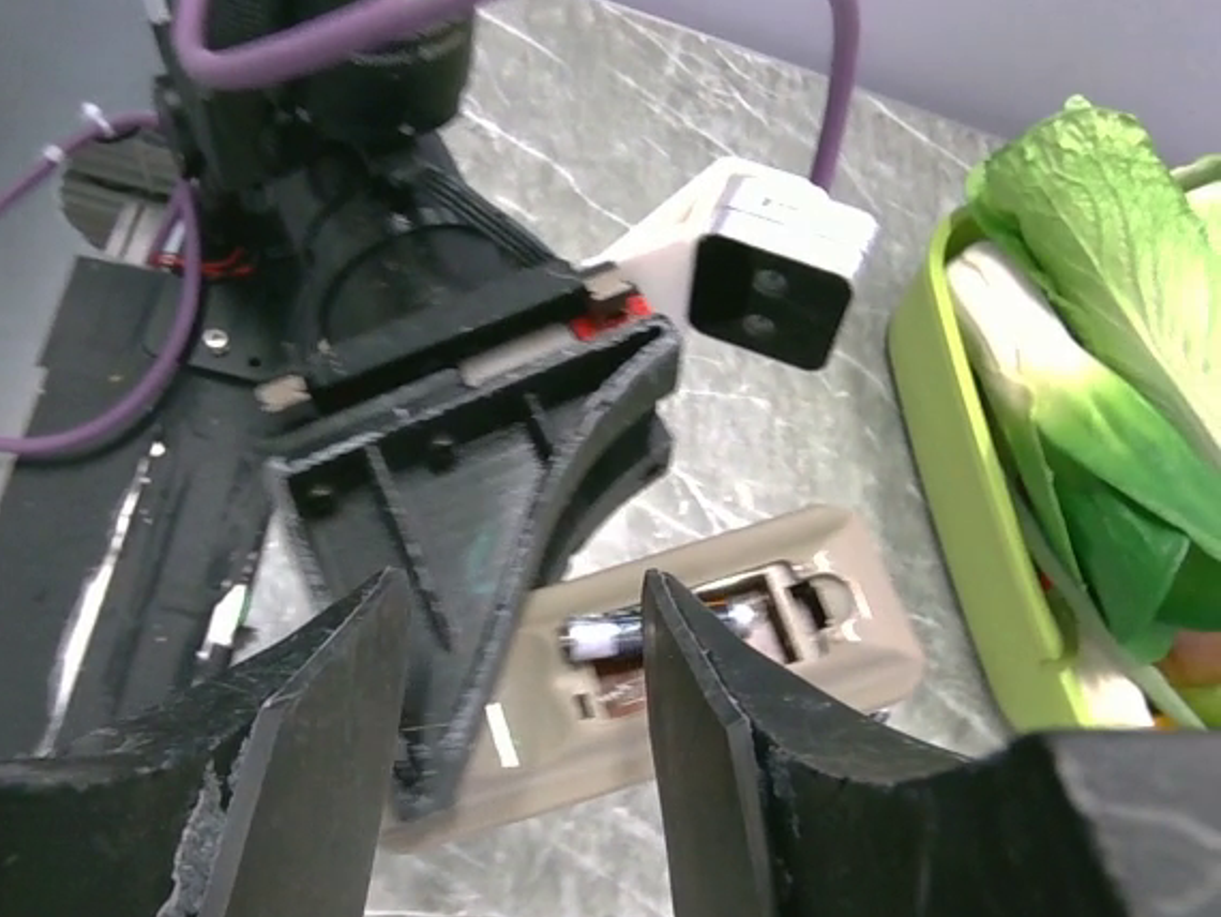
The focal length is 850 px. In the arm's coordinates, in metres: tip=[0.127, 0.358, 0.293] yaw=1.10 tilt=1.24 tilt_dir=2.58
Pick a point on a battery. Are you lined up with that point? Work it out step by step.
Battery: pixel (609, 635)
Spot straight below the gripper: (492, 624)
Gap right in the picture ≈ 0.027 m
Gap up in the picture ≈ 0.000 m
Picture right, in the arm's axes = (cos(yaw), sin(yaw)) = (cos(1.10), sin(1.10)) = (0.454, 0.891)
Picture up, in the arm's axes = (-sin(yaw), cos(yaw)) = (-0.891, 0.454)
Move = gap right × picture right + gap up × picture up = 0.027 × (0.454, 0.891) + 0.000 × (-0.891, 0.454) = (0.012, 0.024) m
Target = tip + move = (0.127, 0.358) + (0.012, 0.024) = (0.139, 0.382) m
Distance to move = √(0.012² + 0.024²) = 0.027 m
Lined up (within 0.02 m)? 0.027 ≥ 0.02, so no
